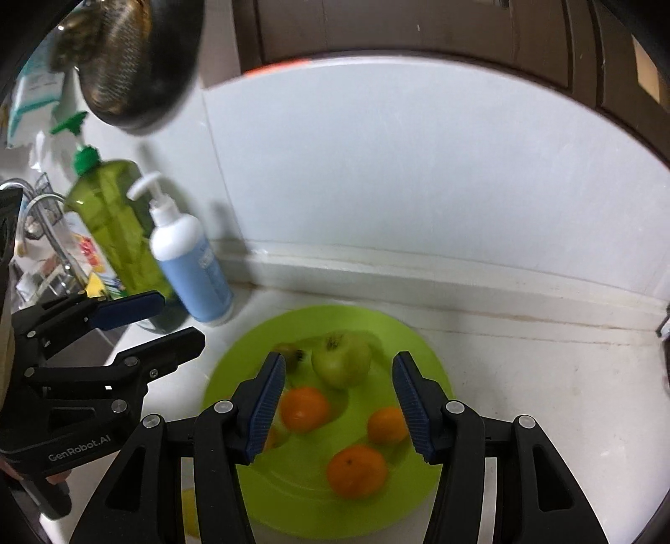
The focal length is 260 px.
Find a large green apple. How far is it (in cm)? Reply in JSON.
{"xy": [343, 357], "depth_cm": 20.1}
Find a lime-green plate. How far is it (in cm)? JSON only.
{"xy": [287, 493], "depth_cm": 14.9}
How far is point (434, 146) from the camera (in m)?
0.175
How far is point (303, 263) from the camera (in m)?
0.288
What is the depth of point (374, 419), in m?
0.175
